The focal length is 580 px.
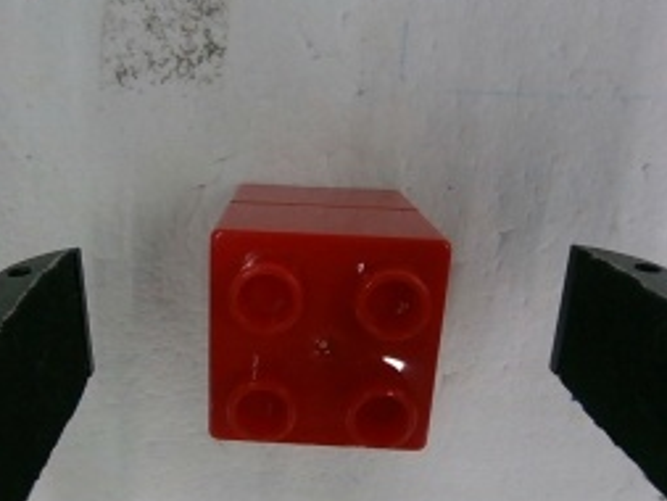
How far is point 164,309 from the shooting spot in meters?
0.119

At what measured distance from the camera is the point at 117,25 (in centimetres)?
10.3

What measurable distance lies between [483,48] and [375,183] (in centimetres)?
3.1

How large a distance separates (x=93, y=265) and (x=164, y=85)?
4.0 cm

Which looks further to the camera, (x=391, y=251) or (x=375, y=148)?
(x=375, y=148)

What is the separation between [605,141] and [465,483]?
0.079 m

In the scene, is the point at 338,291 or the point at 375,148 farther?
the point at 375,148

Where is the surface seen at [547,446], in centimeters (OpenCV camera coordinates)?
(4.7, 4.4, 13.4)

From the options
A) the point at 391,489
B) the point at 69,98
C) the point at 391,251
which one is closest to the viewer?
the point at 391,251

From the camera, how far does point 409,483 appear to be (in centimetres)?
13.4

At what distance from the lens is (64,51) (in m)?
0.104

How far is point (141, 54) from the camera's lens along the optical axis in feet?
0.345

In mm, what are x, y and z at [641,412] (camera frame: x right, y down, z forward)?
(41, 22, 82)

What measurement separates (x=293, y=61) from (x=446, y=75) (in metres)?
0.029

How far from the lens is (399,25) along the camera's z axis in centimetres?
10.8

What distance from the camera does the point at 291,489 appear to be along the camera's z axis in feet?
0.434

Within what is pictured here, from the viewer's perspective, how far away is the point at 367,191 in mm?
112

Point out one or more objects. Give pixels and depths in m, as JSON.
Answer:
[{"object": "red brick", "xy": [330, 323], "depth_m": 0.078}]
